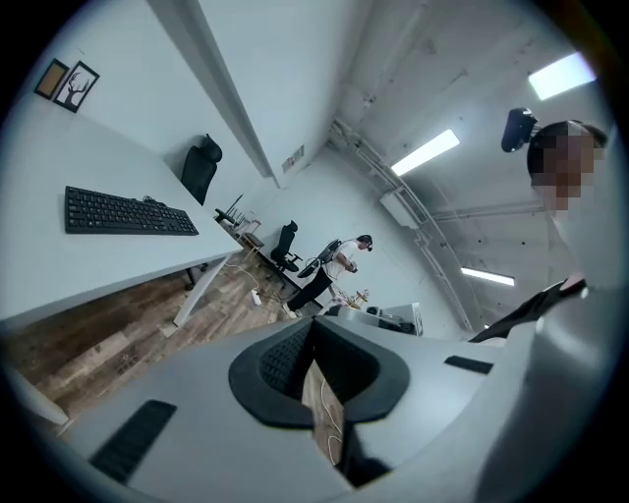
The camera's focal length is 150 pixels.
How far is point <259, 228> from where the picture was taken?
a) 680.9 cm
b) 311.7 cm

b) 311.7 cm

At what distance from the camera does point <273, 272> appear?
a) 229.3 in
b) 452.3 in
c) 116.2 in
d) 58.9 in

c) 116.2 in

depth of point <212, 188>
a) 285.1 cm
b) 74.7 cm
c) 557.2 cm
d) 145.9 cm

d) 145.9 cm

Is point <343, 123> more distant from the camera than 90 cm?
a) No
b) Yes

b) Yes

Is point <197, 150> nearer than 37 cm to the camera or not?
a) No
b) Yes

a) No

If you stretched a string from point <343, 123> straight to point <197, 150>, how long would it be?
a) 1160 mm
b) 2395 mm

b) 2395 mm

